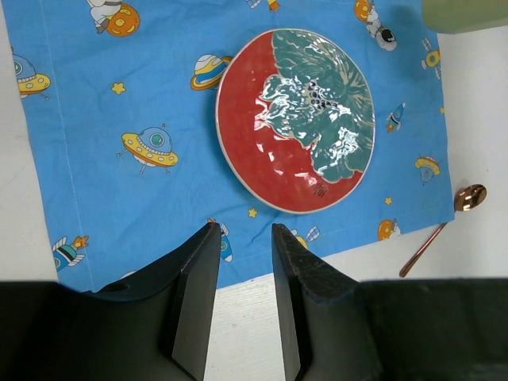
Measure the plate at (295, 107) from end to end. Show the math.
True size ≈ 21.4 cm
Edges: (295, 29), (295, 213)
Size in pixels = 213 − 29 = 184 px
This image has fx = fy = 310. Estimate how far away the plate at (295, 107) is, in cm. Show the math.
Distance = focal length × true size / size in pixels = 310 × 21.4 / 184 = 36.1 cm
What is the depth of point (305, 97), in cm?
38.0
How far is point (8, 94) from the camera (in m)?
0.28
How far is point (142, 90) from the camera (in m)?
0.32
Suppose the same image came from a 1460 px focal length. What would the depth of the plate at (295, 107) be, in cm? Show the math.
Distance = focal length × true size / size in pixels = 1460 × 21.4 / 184 = 169.8 cm
